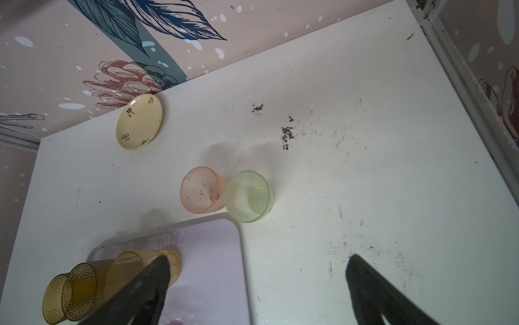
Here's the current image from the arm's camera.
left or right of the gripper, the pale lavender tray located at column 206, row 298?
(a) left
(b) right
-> a
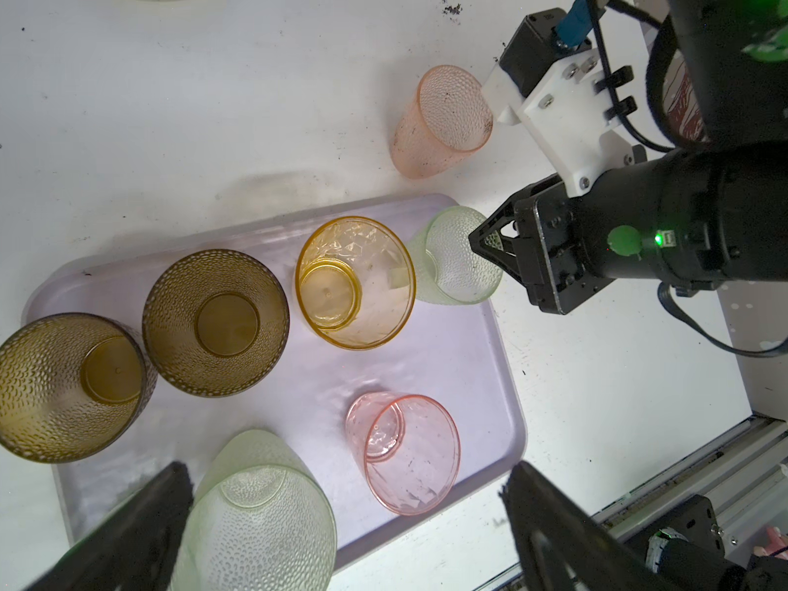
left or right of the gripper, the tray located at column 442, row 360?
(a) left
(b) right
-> b
